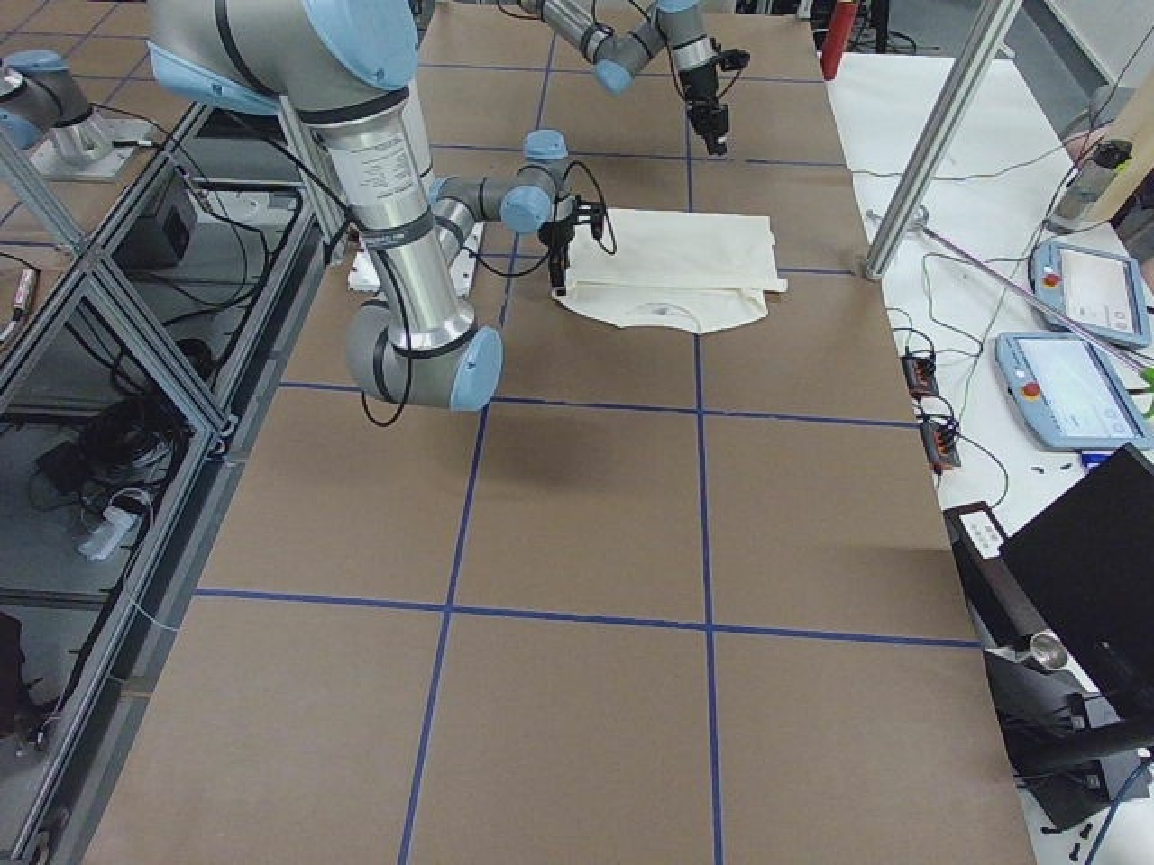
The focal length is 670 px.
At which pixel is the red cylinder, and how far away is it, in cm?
(841, 27), 199.2 cm
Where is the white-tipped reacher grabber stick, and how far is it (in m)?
(974, 260), 1.590 m
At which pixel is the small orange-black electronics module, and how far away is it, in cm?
(918, 372), 138.4 cm
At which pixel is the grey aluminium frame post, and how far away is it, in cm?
(989, 31), 102.2 cm
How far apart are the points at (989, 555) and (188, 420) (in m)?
2.090
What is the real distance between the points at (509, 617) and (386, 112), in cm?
70.7
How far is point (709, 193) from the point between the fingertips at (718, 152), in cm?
17.8
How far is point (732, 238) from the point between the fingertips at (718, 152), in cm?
18.8
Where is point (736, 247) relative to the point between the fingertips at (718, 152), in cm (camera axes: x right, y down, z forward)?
5.2, 19.5, 5.2
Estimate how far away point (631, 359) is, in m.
1.310
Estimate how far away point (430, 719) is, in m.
0.931
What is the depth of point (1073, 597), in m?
0.903
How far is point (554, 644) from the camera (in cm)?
99.2
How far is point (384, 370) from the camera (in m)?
0.889
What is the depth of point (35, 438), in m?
2.068
